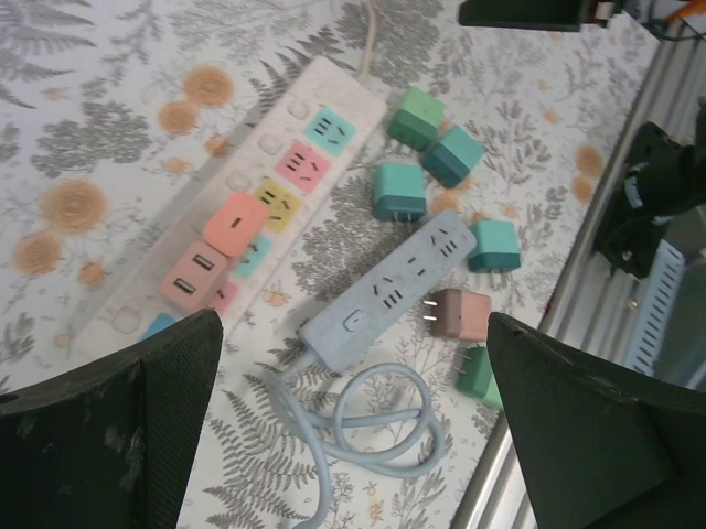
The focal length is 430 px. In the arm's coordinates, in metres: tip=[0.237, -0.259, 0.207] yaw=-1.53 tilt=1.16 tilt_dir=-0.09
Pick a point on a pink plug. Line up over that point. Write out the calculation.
Pink plug: at (234, 224)
Going straight down, the gripper lands at: (280, 355)
Gap right in the image: about -0.042 m
Gap up in the image: about 0.077 m
Image right, in the arm's axes = (cos(yaw), sin(yaw)) = (cos(-1.53), sin(-1.53)) = (0.041, -0.999)
Image up, in the arm's axes = (-sin(yaw), cos(yaw)) = (0.999, 0.041)
Move = gap right * image right + gap up * image up = -0.042 * (0.041, -0.999) + 0.077 * (0.999, 0.041) = (0.075, 0.045) m
Target = tip + move = (0.237, -0.259) + (0.075, 0.045) = (0.312, -0.214) m
Distance to move = sqrt(0.075^2 + 0.045^2) = 0.087 m
Lined up to begin with (within 0.02 m)? 0.087 >= 0.02, so no
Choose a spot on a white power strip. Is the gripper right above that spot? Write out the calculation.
White power strip: at (344, 90)
Going straight down, the gripper lands at: (280, 355)
Gap right in the image: about 0.040 m
Gap up in the image: about 0.224 m
Image right, in the arm's axes = (cos(yaw), sin(yaw)) = (cos(-1.53), sin(-1.53)) = (0.041, -0.999)
Image up, in the arm's axes = (-sin(yaw), cos(yaw)) = (0.999, 0.041)
Move = gap right * image right + gap up * image up = 0.040 * (0.041, -0.999) + 0.224 * (0.999, 0.041) = (0.225, -0.031) m
Target = tip + move = (0.237, -0.259) + (0.225, -0.031) = (0.462, -0.290) m
Distance to move = sqrt(0.225^2 + (-0.031)^2) = 0.227 m
Lined up (within 0.02 m)? 0.227 >= 0.02, so no
